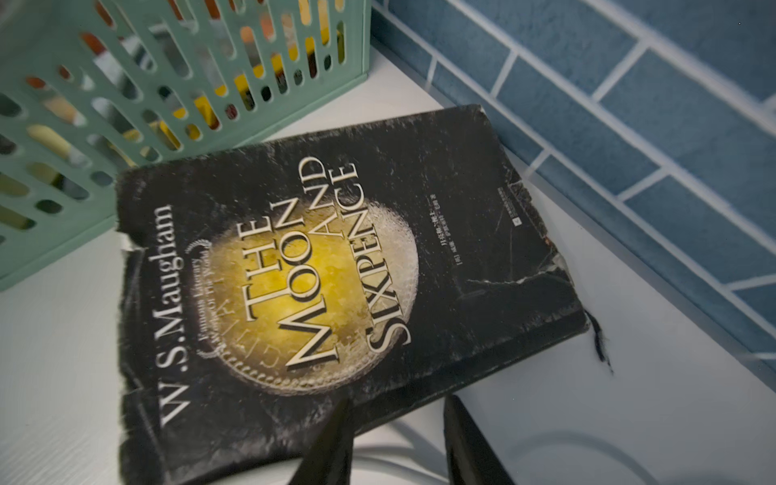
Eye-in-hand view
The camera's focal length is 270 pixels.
Input: Am I, at my fingertips, closer than 2 inches to the book at pixel (336, 273)?
(a) Yes (b) No
Output: b
